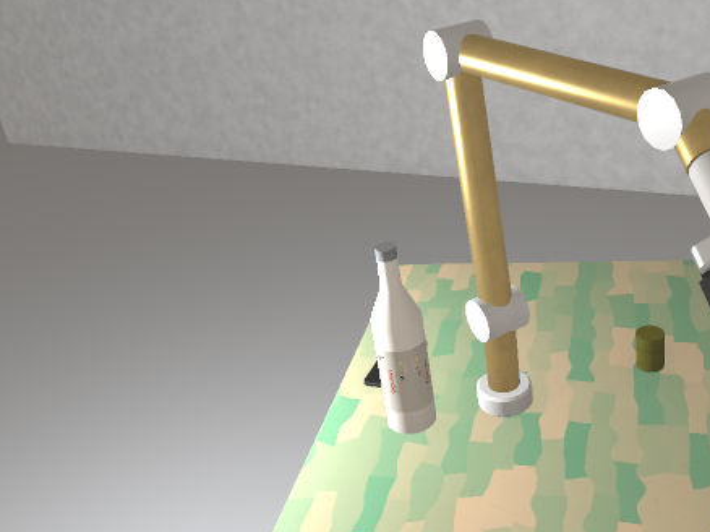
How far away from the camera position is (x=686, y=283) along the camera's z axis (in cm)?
148.4

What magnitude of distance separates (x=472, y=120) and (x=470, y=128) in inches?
0.43

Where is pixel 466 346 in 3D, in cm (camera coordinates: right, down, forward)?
(19.5, 14.1, 142.1)

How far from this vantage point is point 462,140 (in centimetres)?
107.7

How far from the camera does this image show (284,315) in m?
2.926

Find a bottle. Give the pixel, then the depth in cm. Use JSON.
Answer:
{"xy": [401, 349], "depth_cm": 116.8}

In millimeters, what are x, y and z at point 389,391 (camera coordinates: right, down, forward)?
(52, 187, 1214)

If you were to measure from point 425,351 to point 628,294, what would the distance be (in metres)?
0.500

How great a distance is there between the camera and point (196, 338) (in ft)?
9.465

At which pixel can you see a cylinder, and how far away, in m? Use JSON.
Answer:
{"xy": [650, 349], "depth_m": 1.249}

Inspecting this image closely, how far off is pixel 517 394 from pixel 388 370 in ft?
0.668

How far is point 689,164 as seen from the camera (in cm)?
77.6

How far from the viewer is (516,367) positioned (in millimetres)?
1220

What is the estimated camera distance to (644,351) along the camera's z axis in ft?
4.121

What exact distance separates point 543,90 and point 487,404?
0.517 meters

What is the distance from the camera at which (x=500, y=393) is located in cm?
123.2
